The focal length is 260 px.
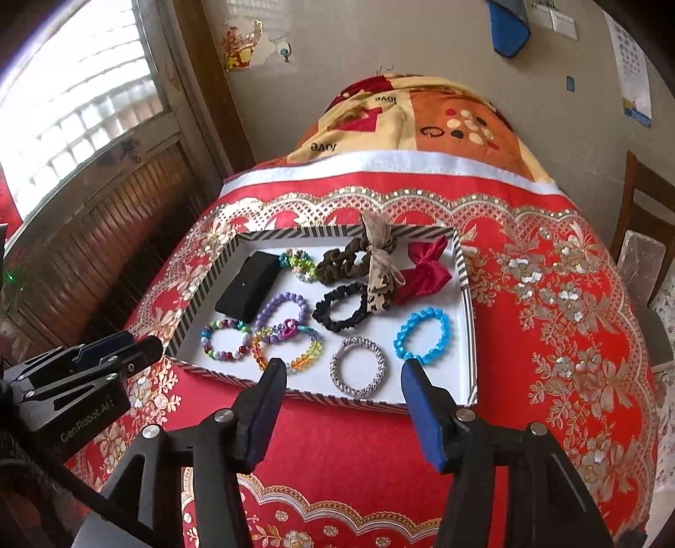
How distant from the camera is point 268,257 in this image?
13.86 inches

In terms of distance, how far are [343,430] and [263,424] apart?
15.4 cm

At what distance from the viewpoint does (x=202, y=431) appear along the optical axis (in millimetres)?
67

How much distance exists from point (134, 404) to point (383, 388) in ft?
1.110

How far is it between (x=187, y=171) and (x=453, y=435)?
82.1 cm

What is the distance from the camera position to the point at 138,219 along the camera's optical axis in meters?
0.479

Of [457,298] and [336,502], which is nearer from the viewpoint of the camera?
[336,502]

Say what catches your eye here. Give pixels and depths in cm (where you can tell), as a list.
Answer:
- blue bead bracelet (422, 339)
- red bow (426, 274): 28.1 cm
- spotted ribbon (379, 280): 26.9 cm
- silver bracelet (359, 373)

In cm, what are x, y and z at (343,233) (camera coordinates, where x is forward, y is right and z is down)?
(35.5, 0.5, -9.1)

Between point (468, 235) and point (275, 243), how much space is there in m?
0.295

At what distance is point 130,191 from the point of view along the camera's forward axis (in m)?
0.432

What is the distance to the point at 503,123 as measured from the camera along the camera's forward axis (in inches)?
16.91

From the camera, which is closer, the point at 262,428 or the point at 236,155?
the point at 262,428

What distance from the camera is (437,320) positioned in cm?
26.7

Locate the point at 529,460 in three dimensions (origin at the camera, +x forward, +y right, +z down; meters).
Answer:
(0.051, 0.057, 0.048)

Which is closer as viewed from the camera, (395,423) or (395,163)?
(395,423)

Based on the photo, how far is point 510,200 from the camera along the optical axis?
33.5cm

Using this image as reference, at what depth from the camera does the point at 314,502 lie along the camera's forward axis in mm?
173
